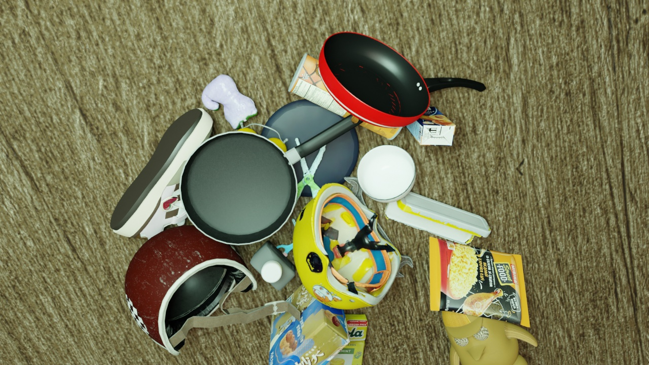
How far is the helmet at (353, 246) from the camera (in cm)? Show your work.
Endpoints: (299, 213), (385, 295)
True size ~ 22.7 cm
Apparent size = sqrt((385 - 299)**2 + (295 - 213)**2) = 119 px
Focal length ~ 470 px
Depth = focal length * true size / apparent size = 470 * 22.7 / 119 = 89.7 cm
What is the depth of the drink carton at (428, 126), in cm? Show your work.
Endpoints: (424, 113), (451, 145)
True size ~ 7.7 cm
Apparent size = sqrt((451 - 424)**2 + (145 - 113)**2) = 42 px
Depth = focal length * true size / apparent size = 470 * 7.7 / 42 = 86.2 cm
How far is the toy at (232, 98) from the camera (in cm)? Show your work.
Endpoints: (209, 82), (245, 121)
True size ~ 9.9 cm
Apparent size = sqrt((245 - 209)**2 + (121 - 82)**2) = 53 px
Depth = focal length * true size / apparent size = 470 * 9.9 / 53 = 87.8 cm
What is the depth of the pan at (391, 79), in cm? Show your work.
Endpoints: (338, 32), (481, 91)
True size ~ 28.1 cm
Apparent size = sqrt((481 - 338)**2 + (91 - 32)**2) = 155 px
Depth = focal length * true size / apparent size = 470 * 28.1 / 155 = 85.2 cm
